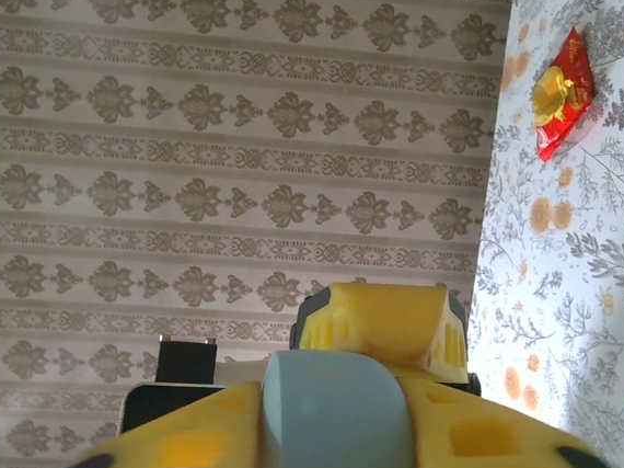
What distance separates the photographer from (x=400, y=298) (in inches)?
4.52

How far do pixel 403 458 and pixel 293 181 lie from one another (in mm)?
626

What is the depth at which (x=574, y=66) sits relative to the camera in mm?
401

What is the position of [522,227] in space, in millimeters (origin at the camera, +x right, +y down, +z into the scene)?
(253, -8, 502)

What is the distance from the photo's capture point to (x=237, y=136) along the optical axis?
2.193 feet

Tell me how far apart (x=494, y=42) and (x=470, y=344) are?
0.467 meters

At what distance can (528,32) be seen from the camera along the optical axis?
1.697 feet

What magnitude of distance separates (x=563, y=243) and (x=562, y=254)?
0.011 m

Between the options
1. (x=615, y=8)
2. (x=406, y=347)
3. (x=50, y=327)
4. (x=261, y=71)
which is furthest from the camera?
(x=50, y=327)

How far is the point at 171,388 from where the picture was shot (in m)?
0.153

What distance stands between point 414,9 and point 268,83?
0.249 m

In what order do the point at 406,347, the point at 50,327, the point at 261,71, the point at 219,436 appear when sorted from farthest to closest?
the point at 50,327, the point at 261,71, the point at 406,347, the point at 219,436

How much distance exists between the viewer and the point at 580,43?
0.402m

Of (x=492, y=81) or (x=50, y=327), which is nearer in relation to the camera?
(x=492, y=81)

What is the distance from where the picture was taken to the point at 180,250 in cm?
69.4

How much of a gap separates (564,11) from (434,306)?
0.484m

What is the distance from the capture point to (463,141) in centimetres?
67.7

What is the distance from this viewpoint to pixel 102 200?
679 millimetres

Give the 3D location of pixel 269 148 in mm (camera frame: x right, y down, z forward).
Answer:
(-65, -133, 673)

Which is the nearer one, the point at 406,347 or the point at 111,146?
the point at 406,347

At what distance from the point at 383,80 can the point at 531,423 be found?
65.5 cm

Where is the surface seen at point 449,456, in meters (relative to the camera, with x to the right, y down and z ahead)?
(0.020, 0.032, 0.061)

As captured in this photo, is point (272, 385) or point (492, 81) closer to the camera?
point (272, 385)
